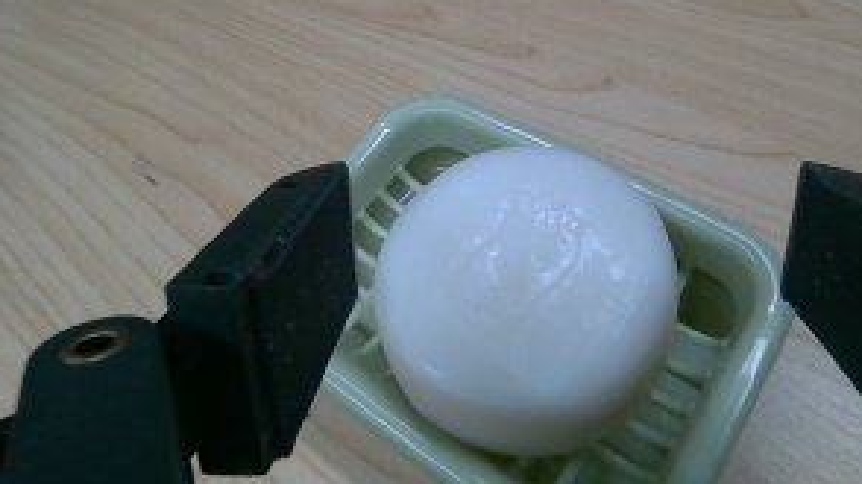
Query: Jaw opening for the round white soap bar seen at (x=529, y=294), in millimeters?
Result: 62 millimeters
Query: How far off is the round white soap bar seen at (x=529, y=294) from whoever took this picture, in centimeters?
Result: 12.8 centimeters
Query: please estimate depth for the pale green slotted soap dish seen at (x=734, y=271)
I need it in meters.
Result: 0.149 meters
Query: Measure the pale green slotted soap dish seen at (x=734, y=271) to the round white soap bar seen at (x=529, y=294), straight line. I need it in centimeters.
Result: 5.3 centimeters
